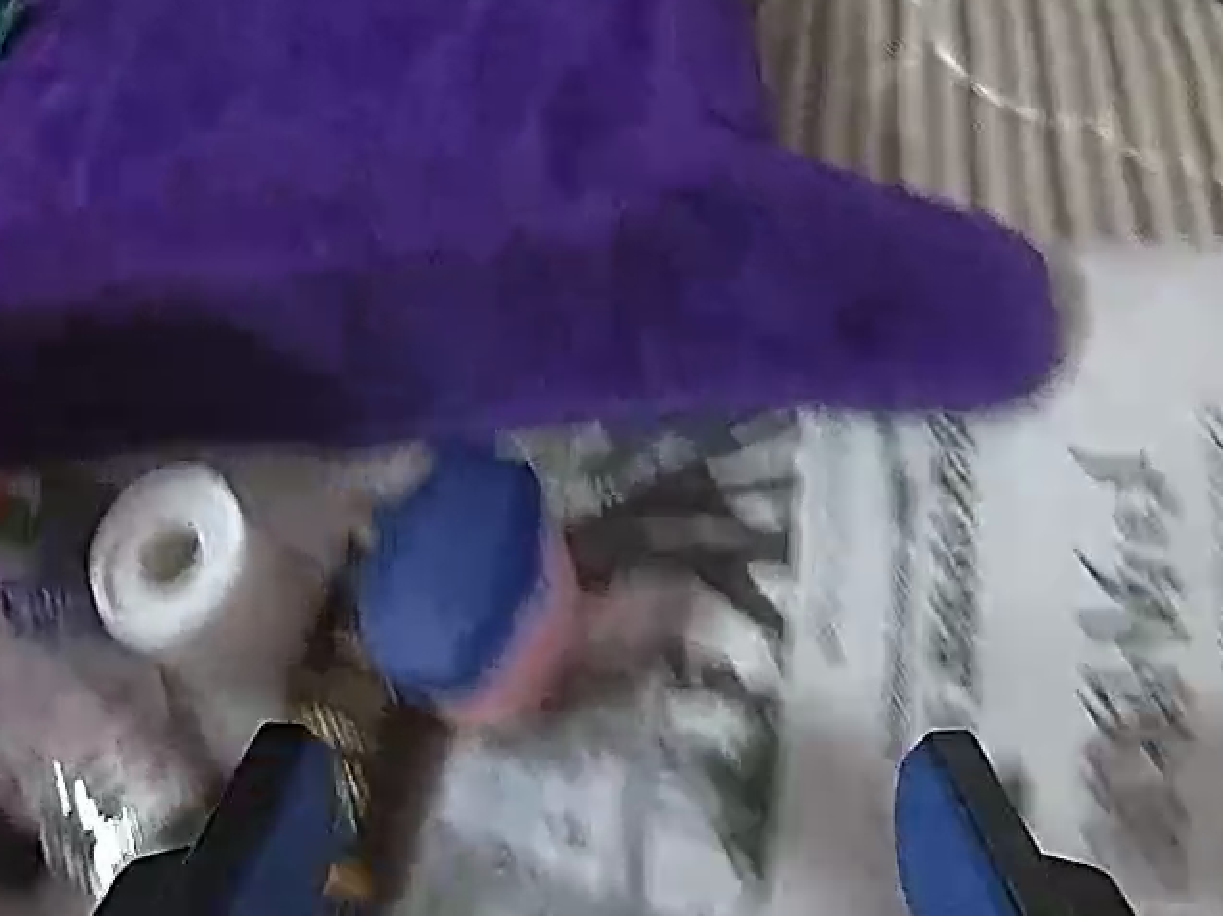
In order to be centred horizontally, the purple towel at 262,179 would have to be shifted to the right.
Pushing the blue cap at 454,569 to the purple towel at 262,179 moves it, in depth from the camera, farther
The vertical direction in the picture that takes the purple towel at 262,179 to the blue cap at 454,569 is down.
